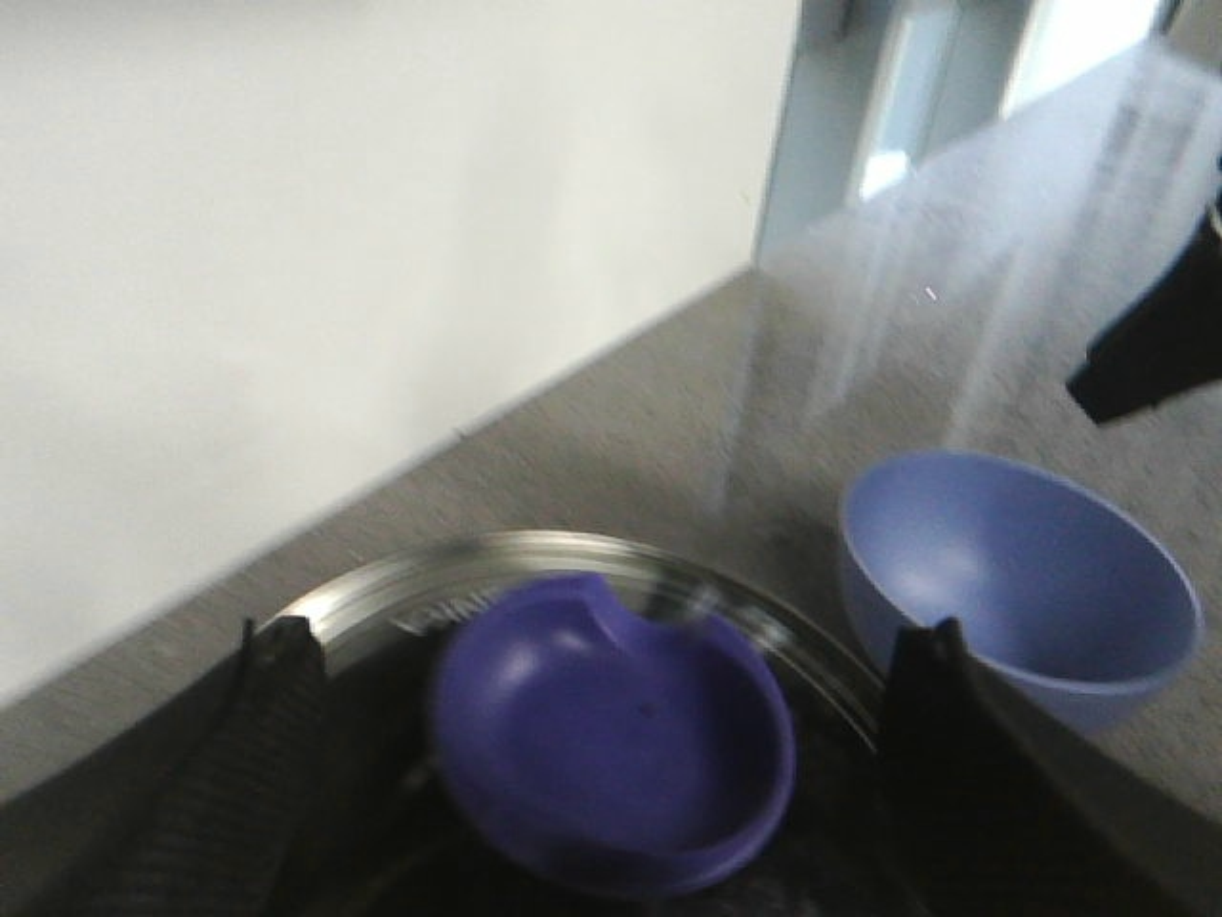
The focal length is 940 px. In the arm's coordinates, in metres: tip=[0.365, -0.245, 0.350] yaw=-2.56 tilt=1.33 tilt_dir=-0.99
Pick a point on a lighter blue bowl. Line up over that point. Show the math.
Lighter blue bowl: at (1066, 600)
Going straight down, the gripper lands at: (586, 893)
Offset right in the image ≈ 0.232 m
Offset up in the image ≈ 0.245 m
Image right, in the arm's axes = (cos(yaw), sin(yaw)) = (cos(-2.56), sin(-2.56)) = (-0.836, -0.549)
Image up, in the arm's axes = (-sin(yaw), cos(yaw)) = (0.549, -0.836)
Move = offset right * image right + offset up * image up = 0.232 * (-0.836, -0.549) + 0.245 * (0.549, -0.836) = (-0.059, -0.332) m
Goal = tip + move = (0.365, -0.245) + (-0.059, -0.332) = (0.306, -0.577) m
Distance to move = sqrt((-0.059)^2 + (-0.332)^2) = 0.337 m
Lined up already (within 0.02 m)? 0.337 >= 0.02, so no
